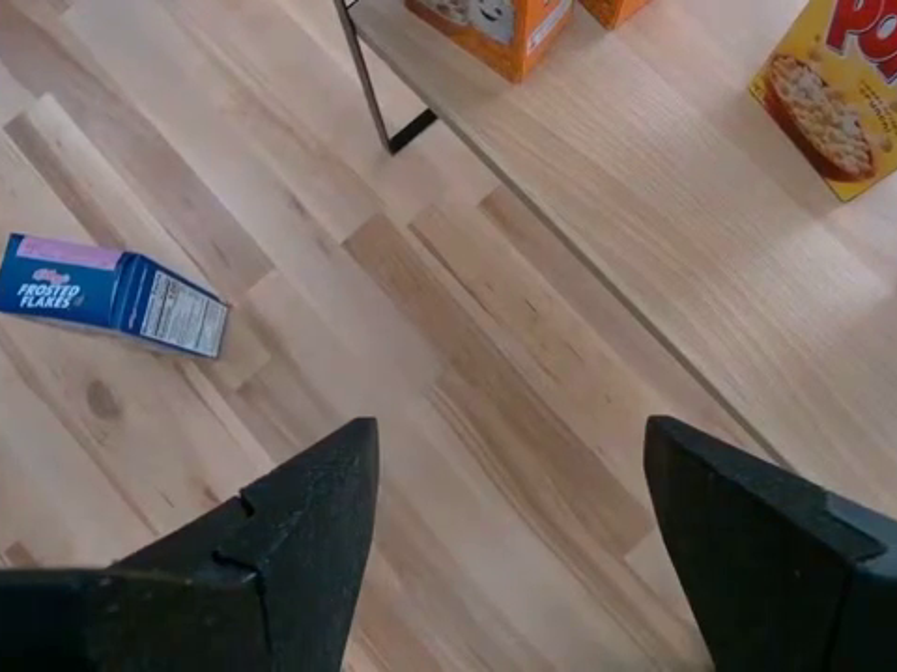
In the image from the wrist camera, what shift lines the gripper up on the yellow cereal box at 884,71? 14 cm right and 7 cm up
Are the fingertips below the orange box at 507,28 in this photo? yes
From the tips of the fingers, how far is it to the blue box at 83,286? ~29 cm
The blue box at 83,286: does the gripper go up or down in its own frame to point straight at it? down
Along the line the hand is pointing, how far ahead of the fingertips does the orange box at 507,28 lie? ~20 cm
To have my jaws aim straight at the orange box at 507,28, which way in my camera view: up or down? up
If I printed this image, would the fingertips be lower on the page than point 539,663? no
